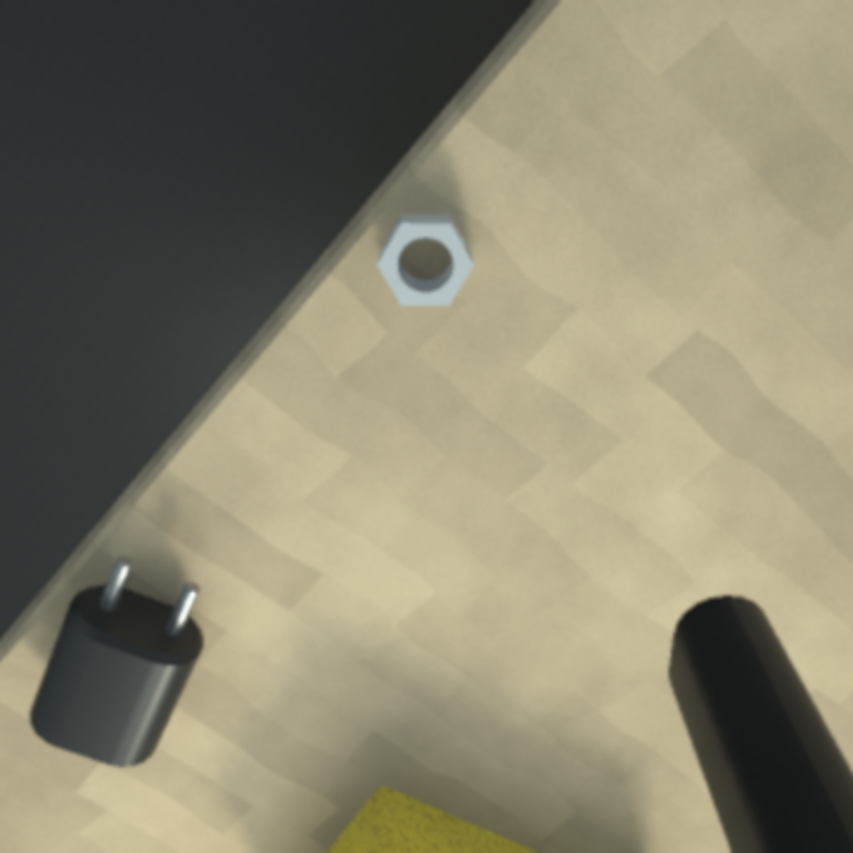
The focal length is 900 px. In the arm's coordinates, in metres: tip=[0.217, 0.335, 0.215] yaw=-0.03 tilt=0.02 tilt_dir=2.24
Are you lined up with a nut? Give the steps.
Nut: at (425, 287)
Where the gripper would land: (385, 256)
Gap right in the picture: about 0.009 m
Gap up in the picture: about -0.009 m
Picture right, in the arm's axes = (cos(yaw), sin(yaw)) = (cos(-0.03), sin(-0.03)) = (1.000, -0.030)
Picture up, in the arm's axes = (-sin(yaw), cos(yaw)) = (0.030, 1.000)
Move = gap right * picture right + gap up * picture up = 0.009 * (1.000, -0.030) + (-0.009) * (0.030, 1.000) = (0.009, -0.009) m
New position = tip + move = (0.217, 0.335) + (0.009, -0.009) = (0.226, 0.326) m
Length of the move = sqrt(0.009^2 + (-0.009)^2) = 0.013 m
Lined up (within 0.02 m)? 0.013 < 0.02, so yes
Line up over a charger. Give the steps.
Charger: at (117, 671)
Where the gripper would land: (385, 256)
Gap right in the picture: about -0.075 m
Gap up in the picture: about -0.107 m
Picture right, in the arm's axes = (cos(yaw), sin(yaw)) = (cos(-0.03), sin(-0.03)) = (1.000, -0.030)
Picture up, in the arm's axes = (-sin(yaw), cos(yaw)) = (0.030, 1.000)
Move = gap right * picture right + gap up * picture up = -0.075 * (1.000, -0.030) + (-0.107) * (0.030, 1.000) = (-0.078, -0.105) m
New position = tip + move = (0.217, 0.335) + (-0.078, -0.105) = (0.139, 0.230) m
Length of the move = sqrt((-0.078)^2 + (-0.105)^2) = 0.131 m
Lined up to begin with (within 0.02 m)? 0.131 >= 0.02, so no
